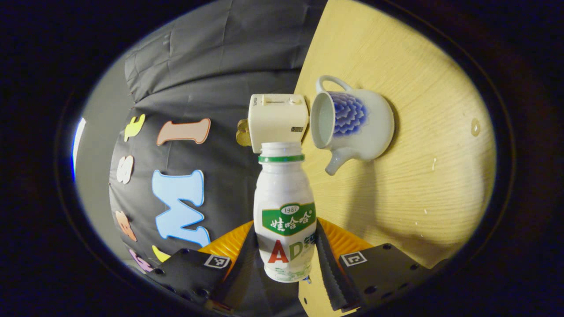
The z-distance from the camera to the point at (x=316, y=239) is 10.9 cm.
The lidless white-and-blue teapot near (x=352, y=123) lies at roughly 9.8 cm from the camera.
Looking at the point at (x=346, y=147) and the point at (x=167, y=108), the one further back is the point at (x=167, y=108).
